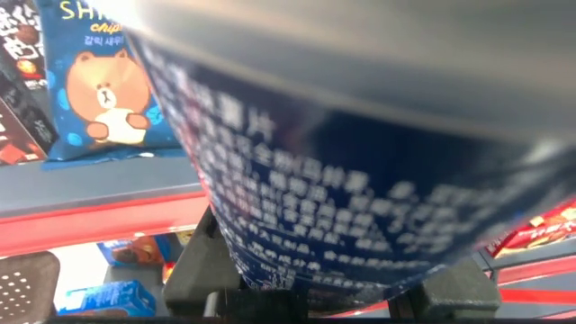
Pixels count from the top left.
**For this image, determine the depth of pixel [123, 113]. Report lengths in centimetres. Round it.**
It's 29 cm away.

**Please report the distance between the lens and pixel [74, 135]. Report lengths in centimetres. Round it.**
It's roughly 30 cm from the lens.

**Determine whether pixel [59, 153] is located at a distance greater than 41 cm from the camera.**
No.

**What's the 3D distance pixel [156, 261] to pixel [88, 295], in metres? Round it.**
I'd say 0.15 m.

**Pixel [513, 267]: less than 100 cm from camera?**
Yes.

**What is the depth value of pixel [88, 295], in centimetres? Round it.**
52 cm or so.

